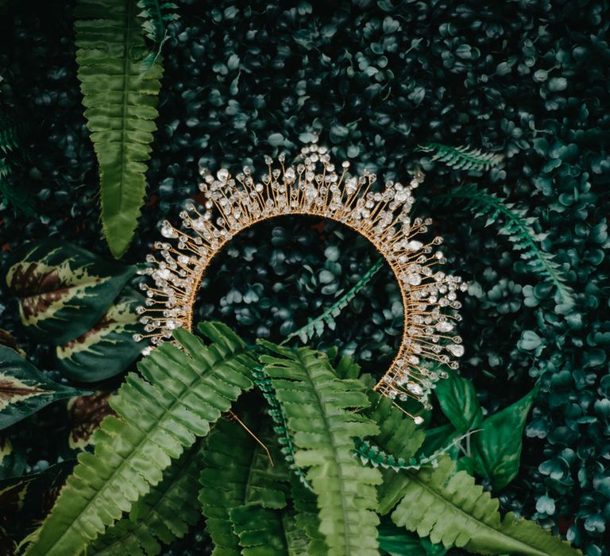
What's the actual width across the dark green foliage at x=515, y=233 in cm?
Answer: Around 2.3 cm.
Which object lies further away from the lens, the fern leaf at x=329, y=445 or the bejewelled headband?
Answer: The bejewelled headband.
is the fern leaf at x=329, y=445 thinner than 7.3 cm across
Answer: Yes.
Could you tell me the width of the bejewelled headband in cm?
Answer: Around 21.1 cm.
